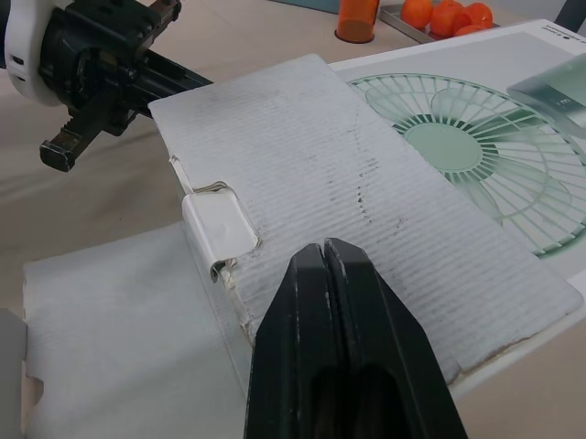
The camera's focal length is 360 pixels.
the surface at [473, 371] distance from lens = 3.3 inches
the surface at [303, 113] distance from viewpoint = 5.6 inches
distance from camera to the surface at [252, 195] = 4.6 inches
the surface at [103, 375] observed depth = 5.9 inches
camera-to-surface at [296, 69] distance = 6.4 inches
